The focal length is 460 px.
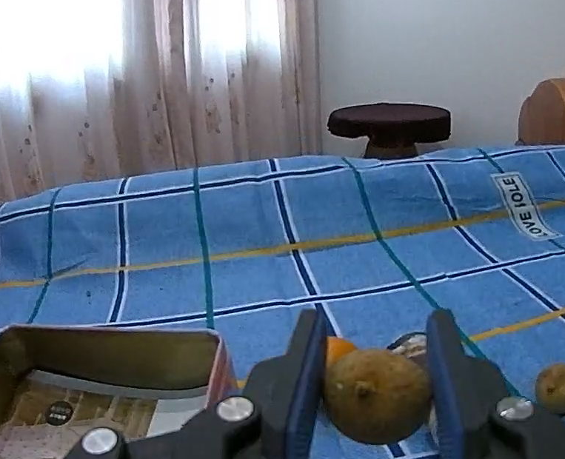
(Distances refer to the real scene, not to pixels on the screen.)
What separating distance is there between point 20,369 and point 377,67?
250.0 cm

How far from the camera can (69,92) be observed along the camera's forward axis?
1127 mm

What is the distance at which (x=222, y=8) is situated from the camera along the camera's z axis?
1701 millimetres

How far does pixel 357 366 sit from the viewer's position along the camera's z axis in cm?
10.3

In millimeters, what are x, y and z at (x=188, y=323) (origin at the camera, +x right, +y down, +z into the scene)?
(-68, 66, 314)

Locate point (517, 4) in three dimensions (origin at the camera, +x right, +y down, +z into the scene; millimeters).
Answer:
(1219, -1229, 1974)

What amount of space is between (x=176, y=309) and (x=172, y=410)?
10.9 centimetres

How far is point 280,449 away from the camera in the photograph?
0.07 m

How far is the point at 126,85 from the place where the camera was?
52.52 inches

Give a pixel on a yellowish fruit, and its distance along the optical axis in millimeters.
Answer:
(378, 395), 97 millimeters

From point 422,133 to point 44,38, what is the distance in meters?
1.64

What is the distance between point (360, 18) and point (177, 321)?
8.040 feet

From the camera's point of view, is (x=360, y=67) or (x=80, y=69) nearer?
(x=80, y=69)

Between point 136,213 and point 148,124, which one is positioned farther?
point 148,124

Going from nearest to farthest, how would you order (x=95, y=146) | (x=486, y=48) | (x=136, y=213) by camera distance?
(x=136, y=213) → (x=95, y=146) → (x=486, y=48)

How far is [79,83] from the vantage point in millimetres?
1139

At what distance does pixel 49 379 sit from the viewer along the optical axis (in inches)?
9.76

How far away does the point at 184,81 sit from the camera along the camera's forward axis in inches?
59.53
